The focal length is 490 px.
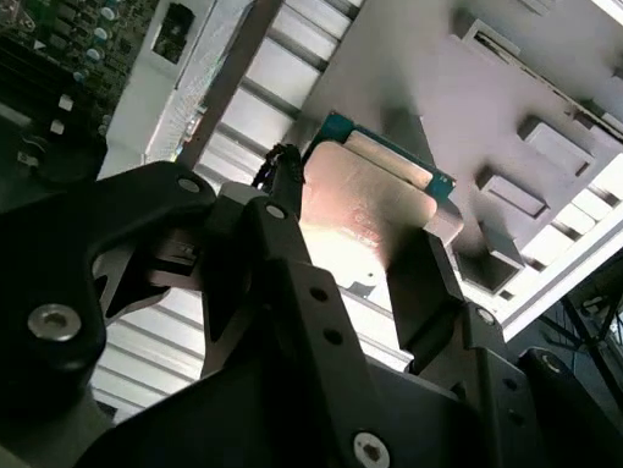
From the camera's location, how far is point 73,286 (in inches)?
2.86

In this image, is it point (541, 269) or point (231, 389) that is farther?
point (541, 269)

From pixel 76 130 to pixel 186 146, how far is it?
0.08m

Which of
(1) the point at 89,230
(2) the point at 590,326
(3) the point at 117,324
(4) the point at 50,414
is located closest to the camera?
(4) the point at 50,414

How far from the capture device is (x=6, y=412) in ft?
0.20

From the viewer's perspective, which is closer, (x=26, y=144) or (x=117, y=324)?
(x=26, y=144)

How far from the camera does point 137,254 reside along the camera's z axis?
105 mm

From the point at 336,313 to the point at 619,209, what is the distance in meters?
0.39

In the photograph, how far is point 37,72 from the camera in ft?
1.09

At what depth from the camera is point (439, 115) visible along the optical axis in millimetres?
347

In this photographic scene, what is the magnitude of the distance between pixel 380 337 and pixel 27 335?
437 millimetres

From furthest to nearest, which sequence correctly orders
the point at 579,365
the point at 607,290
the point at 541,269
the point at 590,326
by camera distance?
the point at 579,365, the point at 607,290, the point at 590,326, the point at 541,269

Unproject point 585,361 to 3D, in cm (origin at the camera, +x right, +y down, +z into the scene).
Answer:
(94.5, 43.8, 162.5)

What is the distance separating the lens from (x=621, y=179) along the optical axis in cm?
37.1

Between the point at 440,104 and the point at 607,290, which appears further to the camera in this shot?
the point at 607,290

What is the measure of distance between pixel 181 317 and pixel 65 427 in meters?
0.42

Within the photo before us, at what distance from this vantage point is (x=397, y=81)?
0.34 meters

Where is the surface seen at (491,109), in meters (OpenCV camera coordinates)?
(0.128, -0.088, 0.342)

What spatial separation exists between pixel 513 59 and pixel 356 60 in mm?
101

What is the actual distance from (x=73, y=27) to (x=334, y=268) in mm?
264

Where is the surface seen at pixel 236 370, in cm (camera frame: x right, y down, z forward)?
(-1.2, 2.2, 7.7)

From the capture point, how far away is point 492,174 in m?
0.36

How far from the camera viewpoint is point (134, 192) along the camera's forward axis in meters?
0.10
